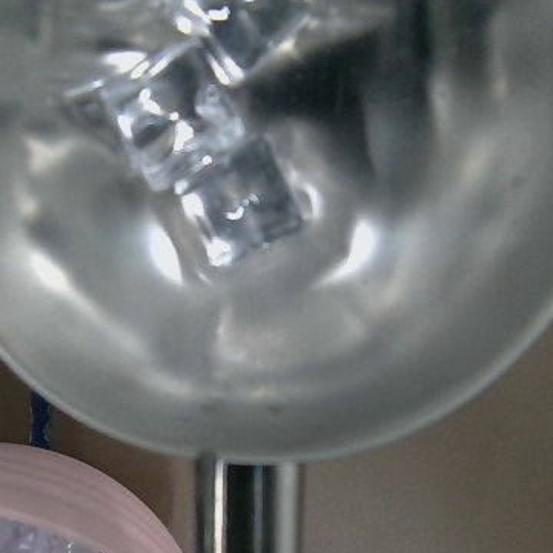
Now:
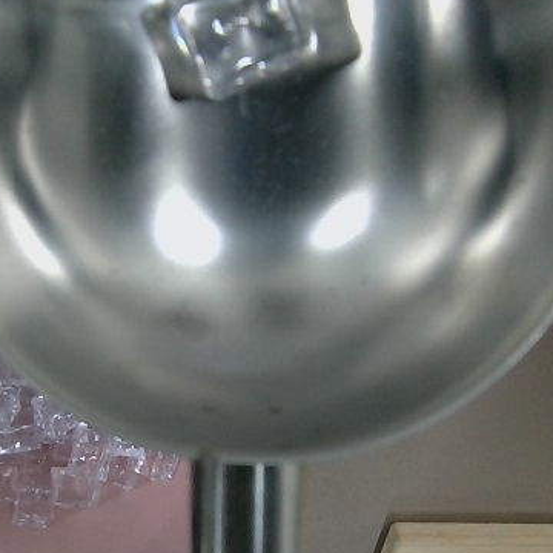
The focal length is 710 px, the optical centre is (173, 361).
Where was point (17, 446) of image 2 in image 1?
out of view
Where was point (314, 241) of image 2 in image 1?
hidden
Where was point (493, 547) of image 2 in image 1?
out of view
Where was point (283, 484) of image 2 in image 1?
on the gripper
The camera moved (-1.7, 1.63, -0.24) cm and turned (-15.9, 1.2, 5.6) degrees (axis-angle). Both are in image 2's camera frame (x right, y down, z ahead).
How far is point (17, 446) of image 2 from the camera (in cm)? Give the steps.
In image 1: out of view, so can't triangulate
Estimated depth ≈ 34.8 cm
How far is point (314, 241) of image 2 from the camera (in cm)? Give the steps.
In image 1: hidden, so can't triangulate
Estimated depth ≈ 13.4 cm
